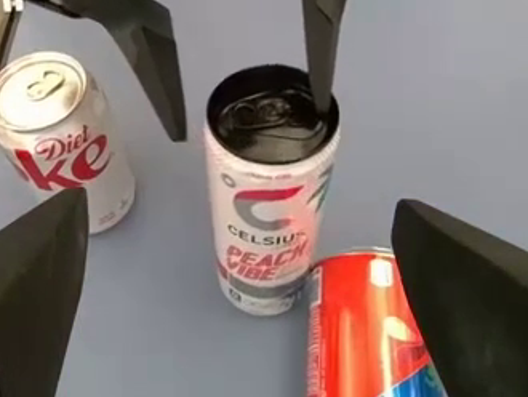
For my lab report, what is the width of the tall can near (50, 124)?
Answer:
0.061 m
Find the depth of the red can near (375, 380).
Answer:
0.243 m
